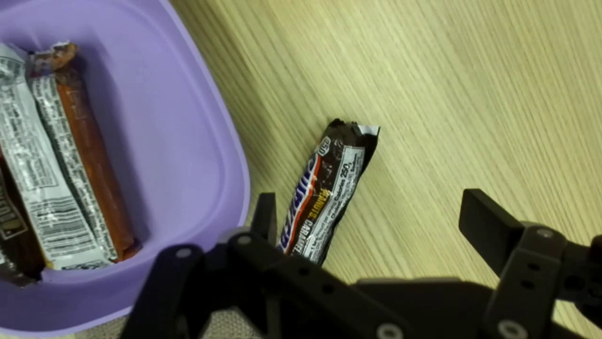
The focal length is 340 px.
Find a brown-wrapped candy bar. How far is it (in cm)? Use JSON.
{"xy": [327, 193], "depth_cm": 19.9}
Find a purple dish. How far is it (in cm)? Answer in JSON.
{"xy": [169, 150], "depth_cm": 20.4}
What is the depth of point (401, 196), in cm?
22.7
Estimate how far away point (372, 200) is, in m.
0.226
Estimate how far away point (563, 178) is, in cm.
23.6
